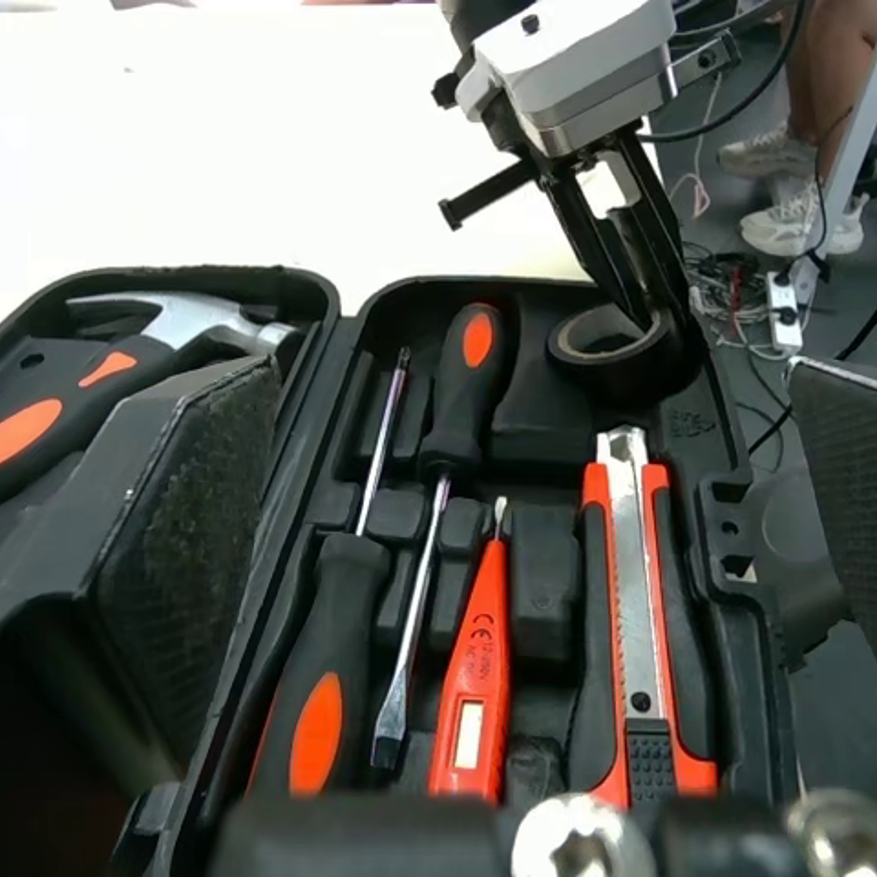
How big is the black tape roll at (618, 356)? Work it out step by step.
True span ≈ 4.5 cm
Edge pixels: (562, 369), (681, 342)
Apparent span = √((681 − 562)² + (369 − 342)²) = 122 px
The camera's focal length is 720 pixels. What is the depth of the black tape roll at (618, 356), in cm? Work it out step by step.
Depth = focal length × true span ÷ apparent span = 720 × 4.5 ÷ 122 = 26.6 cm
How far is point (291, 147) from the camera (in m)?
0.47
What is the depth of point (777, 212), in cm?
137.0
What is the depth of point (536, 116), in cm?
19.8
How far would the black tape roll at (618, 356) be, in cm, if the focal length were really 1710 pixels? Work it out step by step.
Depth = focal length × true span ÷ apparent span = 1710 × 4.5 ÷ 122 = 63.1 cm
